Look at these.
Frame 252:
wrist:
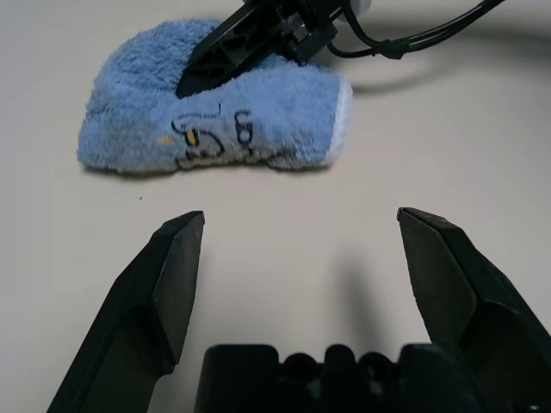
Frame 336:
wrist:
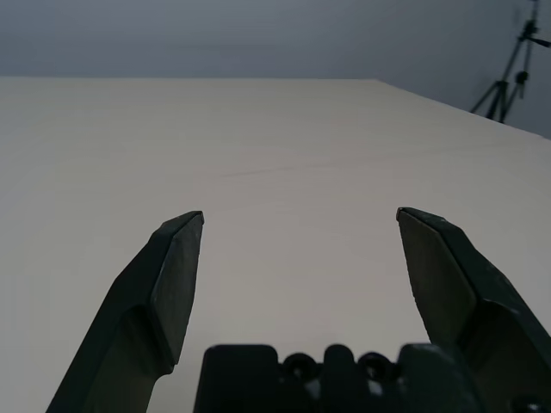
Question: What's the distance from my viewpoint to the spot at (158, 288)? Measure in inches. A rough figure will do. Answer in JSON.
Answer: {"answer_in": 3}

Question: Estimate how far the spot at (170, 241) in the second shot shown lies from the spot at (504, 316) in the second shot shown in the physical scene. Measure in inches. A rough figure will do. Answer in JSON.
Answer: {"answer_in": 3}

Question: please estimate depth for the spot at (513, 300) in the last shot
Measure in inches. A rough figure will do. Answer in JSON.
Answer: {"answer_in": 3}

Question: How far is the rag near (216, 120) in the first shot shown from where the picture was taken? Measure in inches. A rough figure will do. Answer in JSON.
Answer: {"answer_in": 8}

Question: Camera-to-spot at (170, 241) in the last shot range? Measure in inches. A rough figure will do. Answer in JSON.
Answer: {"answer_in": 4}

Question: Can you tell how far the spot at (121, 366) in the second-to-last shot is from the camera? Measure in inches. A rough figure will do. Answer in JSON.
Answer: {"answer_in": 3}

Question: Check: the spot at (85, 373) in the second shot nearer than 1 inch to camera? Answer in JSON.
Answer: {"answer": false}

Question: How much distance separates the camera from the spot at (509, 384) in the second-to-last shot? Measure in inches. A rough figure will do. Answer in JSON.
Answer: {"answer_in": 3}

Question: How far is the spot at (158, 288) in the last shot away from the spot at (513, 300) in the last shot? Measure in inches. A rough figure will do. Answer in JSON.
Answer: {"answer_in": 3}

